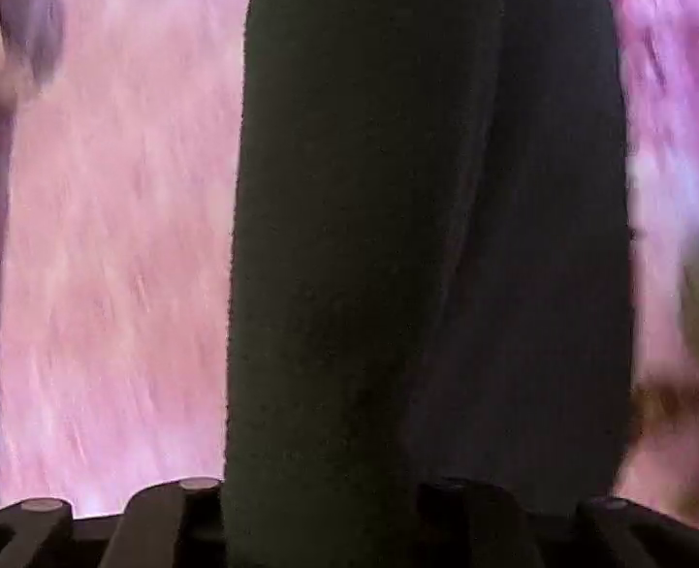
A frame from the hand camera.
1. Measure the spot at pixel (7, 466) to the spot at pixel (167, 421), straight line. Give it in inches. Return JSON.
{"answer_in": 11.9}
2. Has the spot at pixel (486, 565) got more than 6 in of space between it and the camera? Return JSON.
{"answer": false}
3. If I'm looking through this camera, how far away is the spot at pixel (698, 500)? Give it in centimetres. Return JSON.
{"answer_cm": 36.4}
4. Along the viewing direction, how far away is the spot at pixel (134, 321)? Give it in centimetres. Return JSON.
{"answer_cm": 68.5}
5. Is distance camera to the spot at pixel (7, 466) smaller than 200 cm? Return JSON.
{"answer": true}
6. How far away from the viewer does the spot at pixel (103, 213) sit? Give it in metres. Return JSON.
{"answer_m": 0.749}
